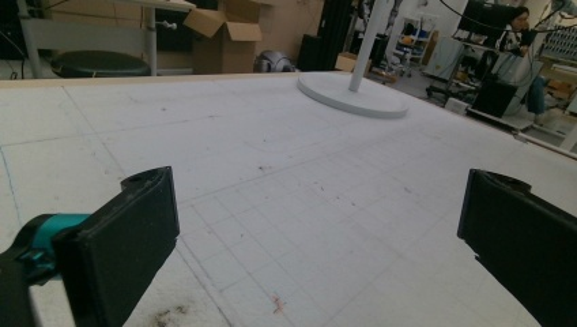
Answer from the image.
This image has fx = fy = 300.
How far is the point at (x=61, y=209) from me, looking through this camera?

approx. 18.2 cm

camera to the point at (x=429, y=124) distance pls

approx. 50.5 cm

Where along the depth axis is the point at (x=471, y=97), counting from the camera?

approx. 311.8 cm

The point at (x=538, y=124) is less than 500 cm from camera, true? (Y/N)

Y

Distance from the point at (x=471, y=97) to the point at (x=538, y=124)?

approx. 66.2 cm

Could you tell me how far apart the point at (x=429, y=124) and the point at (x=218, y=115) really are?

approx. 35.9 cm

